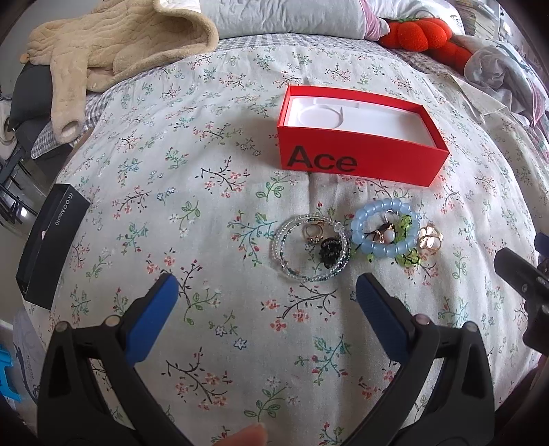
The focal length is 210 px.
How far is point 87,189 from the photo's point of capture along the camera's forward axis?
0.249 m

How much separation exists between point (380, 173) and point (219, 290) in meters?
0.191

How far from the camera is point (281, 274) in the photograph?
0.549 feet

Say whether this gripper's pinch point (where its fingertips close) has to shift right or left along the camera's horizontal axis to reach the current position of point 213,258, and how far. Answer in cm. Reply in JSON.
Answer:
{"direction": "left", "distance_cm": 4.5}

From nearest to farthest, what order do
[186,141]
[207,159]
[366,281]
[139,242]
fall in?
[366,281] → [139,242] → [207,159] → [186,141]

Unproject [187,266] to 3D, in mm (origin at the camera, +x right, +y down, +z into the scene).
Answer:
(-70, 44, 177)

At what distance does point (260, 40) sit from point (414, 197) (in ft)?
1.872

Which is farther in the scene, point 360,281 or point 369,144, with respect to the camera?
point 369,144

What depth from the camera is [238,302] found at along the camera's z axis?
0.509 ft

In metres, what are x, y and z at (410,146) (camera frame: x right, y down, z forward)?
(0.133, -0.064, 0.152)

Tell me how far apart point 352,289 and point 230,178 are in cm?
16.1

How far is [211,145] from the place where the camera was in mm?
248

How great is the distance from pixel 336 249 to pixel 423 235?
3.85 inches

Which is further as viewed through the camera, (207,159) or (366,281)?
(207,159)

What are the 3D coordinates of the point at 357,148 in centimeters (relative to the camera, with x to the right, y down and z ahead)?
(8.5, -6.2, 17.4)

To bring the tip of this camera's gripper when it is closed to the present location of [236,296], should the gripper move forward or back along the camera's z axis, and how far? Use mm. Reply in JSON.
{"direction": "forward", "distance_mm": 28}

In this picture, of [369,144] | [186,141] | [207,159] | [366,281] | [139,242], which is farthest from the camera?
[186,141]

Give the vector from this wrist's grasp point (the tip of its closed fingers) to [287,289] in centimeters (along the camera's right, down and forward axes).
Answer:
(1.7, 2.3, 2.9)

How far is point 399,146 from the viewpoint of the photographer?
0.514 feet

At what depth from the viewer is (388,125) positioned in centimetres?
19.0

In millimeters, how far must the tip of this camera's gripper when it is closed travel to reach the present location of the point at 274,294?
38

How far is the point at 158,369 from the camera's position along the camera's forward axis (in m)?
0.123

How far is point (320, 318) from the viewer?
144 mm

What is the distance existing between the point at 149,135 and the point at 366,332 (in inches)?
14.79

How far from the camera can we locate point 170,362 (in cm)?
12.7

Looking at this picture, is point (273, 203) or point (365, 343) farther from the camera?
point (273, 203)

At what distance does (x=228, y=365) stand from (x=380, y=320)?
11.4 centimetres
